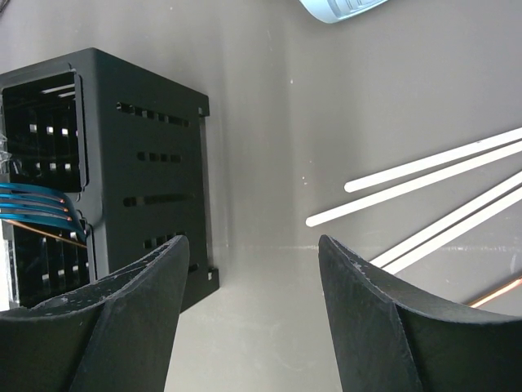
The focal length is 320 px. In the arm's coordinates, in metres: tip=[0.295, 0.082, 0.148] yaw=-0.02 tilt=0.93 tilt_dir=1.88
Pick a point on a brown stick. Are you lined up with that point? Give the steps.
Brown stick: pixel (498, 291)
Going straight down, the gripper lands at: (316, 220)
Gap right in the picture ≈ 0.132 m
Gap up in the picture ≈ -0.045 m
Picture right, in the arm's axes = (cos(yaw), sin(yaw)) = (cos(-0.02), sin(-0.02)) = (1.000, -0.020)
Picture up, in the arm's axes = (-sin(yaw), cos(yaw)) = (0.020, 1.000)
Move = gap right × picture right + gap up × picture up = 0.132 × (1.000, -0.020) + (-0.045) × (0.020, 1.000) = (0.131, -0.048) m
New position = tip + move = (0.295, 0.082) + (0.131, -0.048) = (0.426, 0.034) m
Distance to move = √(0.131² + (-0.048)²) = 0.140 m
Lined up (within 0.02 m)? 0.140 ≥ 0.02, so no
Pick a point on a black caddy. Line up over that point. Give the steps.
Black caddy: pixel (148, 156)
Going straight down, the gripper lands at: (316, 220)
Gap right in the picture ≈ -0.103 m
Gap up in the picture ≈ 0.048 m
Picture right, in the arm's axes = (cos(yaw), sin(yaw)) = (cos(-0.02), sin(-0.02)) = (1.000, -0.020)
Picture up, in the arm's axes = (-sin(yaw), cos(yaw)) = (0.020, 1.000)
Move = gap right × picture right + gap up × picture up = -0.103 × (1.000, -0.020) + 0.048 × (0.020, 1.000) = (-0.102, 0.050) m
New position = tip + move = (0.295, 0.082) + (-0.102, 0.050) = (0.193, 0.132) m
Distance to move = √((-0.102)² + 0.050²) = 0.114 m
Lined up to begin with (within 0.02 m)? 0.114 ≥ 0.02, so no
